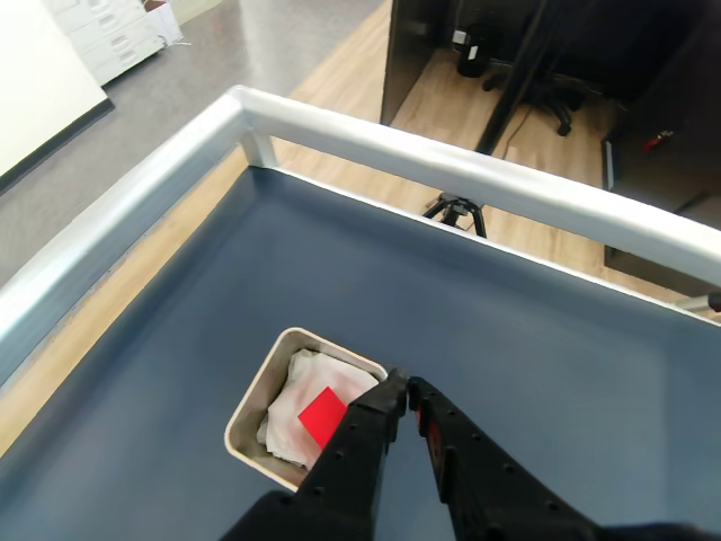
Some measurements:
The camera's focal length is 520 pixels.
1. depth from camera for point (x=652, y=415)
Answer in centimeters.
23.5 centimeters
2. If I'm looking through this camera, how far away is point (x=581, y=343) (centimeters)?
26.5 centimeters
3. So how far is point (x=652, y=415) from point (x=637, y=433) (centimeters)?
1.6 centimeters
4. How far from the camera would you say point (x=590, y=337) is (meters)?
0.267 meters
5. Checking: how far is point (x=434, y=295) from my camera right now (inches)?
11.3 inches
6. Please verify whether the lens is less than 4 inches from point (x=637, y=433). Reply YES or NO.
NO
